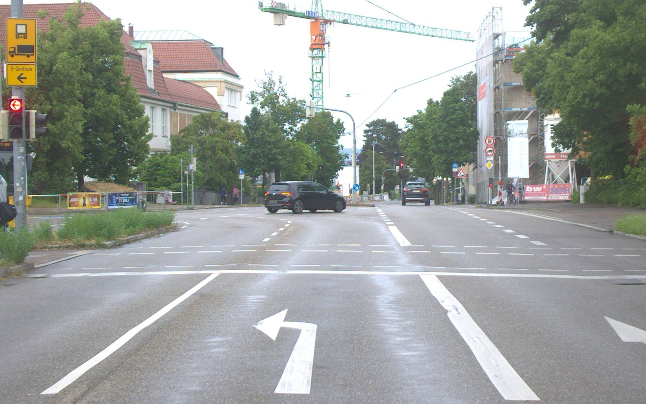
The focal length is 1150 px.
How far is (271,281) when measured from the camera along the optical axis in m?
16.9

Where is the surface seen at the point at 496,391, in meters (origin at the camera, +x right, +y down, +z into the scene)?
(1.26, 1.38, 8.29)

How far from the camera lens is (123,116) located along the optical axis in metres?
74.7

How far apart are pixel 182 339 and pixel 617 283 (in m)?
8.69

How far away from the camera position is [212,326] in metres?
11.7

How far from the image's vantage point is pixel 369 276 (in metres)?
17.5

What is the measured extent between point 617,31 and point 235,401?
47304 millimetres

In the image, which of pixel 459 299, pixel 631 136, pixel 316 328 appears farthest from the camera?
pixel 631 136

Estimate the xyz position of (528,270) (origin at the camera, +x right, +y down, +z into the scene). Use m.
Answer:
(3.46, 1.20, 19.23)

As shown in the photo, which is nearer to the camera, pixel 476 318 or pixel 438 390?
pixel 438 390

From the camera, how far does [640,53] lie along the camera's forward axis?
53451 millimetres

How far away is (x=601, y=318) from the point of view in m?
12.8

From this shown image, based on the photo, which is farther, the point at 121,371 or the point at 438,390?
the point at 121,371

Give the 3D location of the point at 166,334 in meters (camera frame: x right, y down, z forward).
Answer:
(-1.46, 1.28, 10.85)

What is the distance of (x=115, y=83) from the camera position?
7539 cm

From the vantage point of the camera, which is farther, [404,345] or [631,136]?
[631,136]

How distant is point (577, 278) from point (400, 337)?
7380 mm

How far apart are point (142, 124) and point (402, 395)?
7004 cm

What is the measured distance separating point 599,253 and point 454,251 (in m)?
3.00

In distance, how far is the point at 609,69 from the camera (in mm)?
53199

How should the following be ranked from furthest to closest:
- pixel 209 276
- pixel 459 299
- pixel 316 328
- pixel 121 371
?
pixel 209 276, pixel 459 299, pixel 316 328, pixel 121 371

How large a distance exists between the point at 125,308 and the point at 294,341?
3658 mm

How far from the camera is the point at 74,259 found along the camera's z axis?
21909 mm
